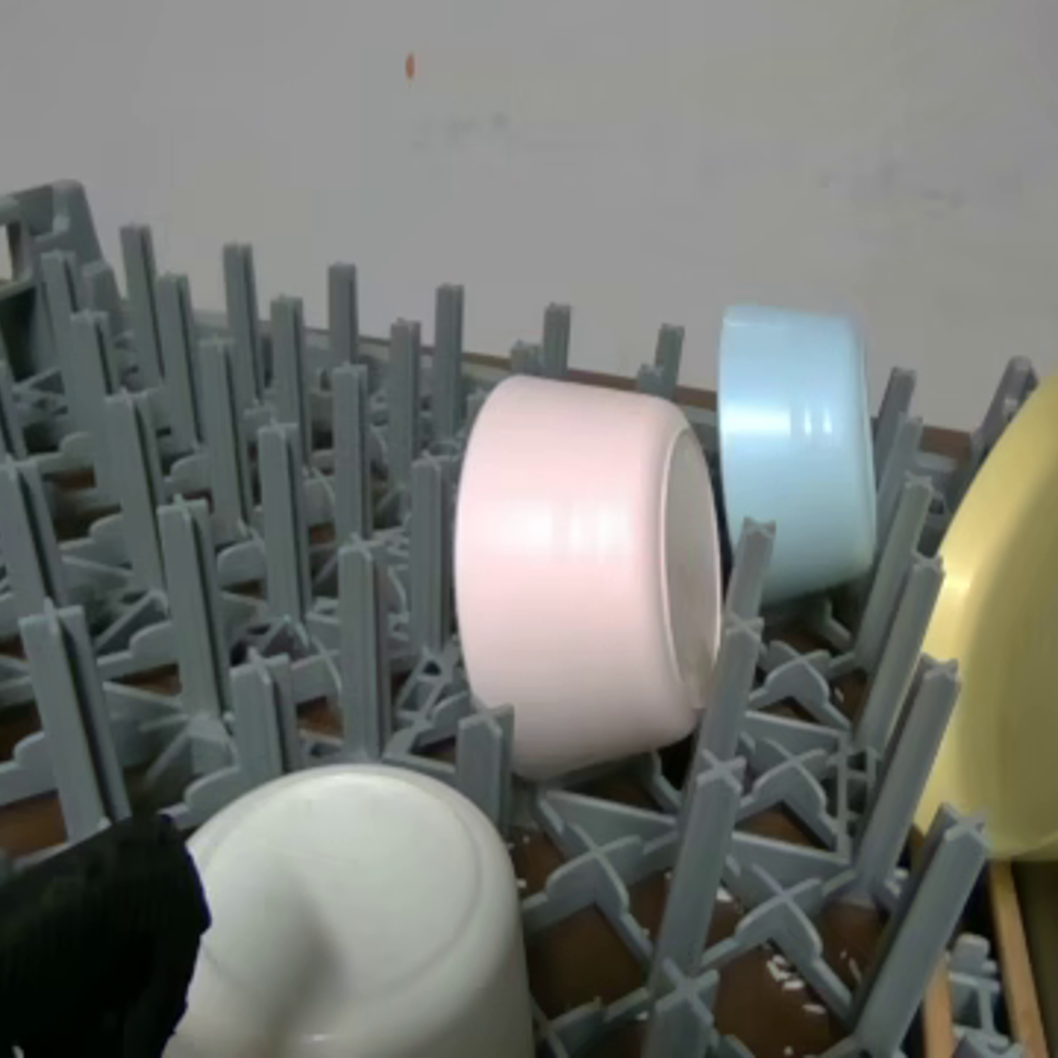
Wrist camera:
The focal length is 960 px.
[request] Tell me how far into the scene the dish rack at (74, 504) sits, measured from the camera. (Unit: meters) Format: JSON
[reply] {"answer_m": 0.397}
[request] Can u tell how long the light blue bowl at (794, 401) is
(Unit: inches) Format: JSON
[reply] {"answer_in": 3.9}
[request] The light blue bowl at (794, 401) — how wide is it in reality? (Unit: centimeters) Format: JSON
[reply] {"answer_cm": 5.1}
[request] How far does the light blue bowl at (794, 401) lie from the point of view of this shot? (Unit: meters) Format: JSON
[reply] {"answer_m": 0.317}
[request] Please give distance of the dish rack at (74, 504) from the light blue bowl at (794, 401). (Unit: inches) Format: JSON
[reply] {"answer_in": 11.9}
